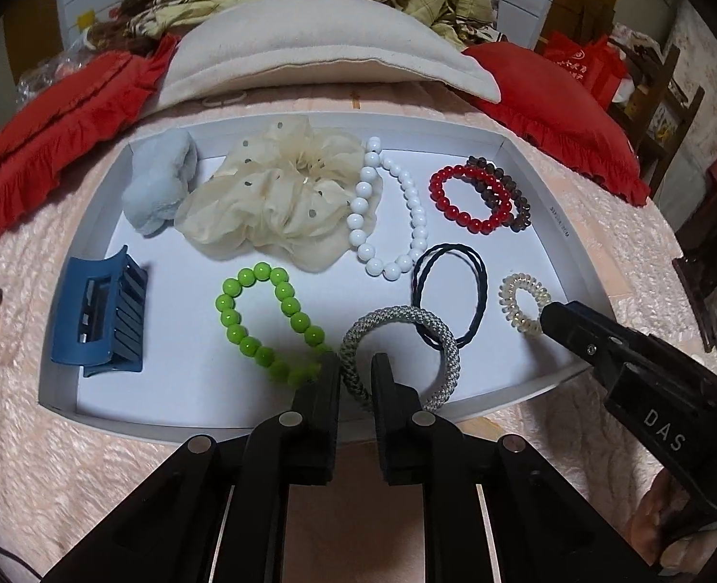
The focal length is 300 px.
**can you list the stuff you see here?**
claw clip, scrunchies, beaded bracelets, hair ties, white tray, cushions, black gripper

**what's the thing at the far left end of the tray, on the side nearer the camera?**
it's a blue hair claw clip.

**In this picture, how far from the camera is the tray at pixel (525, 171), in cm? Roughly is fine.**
roughly 21 cm

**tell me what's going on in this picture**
a black gripper is reaching over a shallow white tray of hair accessories and bracelets, set on a peach-coloured cloth with red and white cushions behind it.

